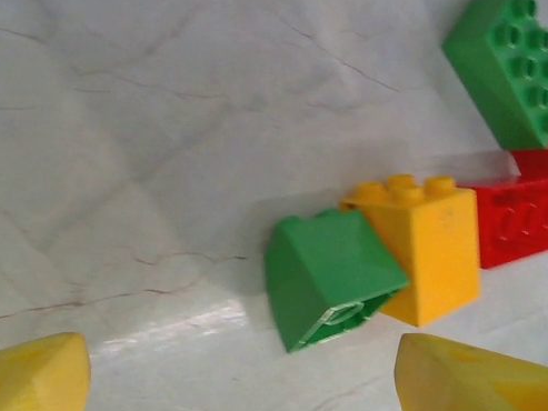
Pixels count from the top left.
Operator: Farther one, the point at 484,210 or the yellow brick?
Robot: The point at 484,210, by depth.
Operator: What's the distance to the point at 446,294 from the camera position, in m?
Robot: That's 0.147 m.
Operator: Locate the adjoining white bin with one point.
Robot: No adjoining white bin in view, so I can't say.
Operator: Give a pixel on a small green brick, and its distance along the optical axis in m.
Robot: 328,276, 0.128 m
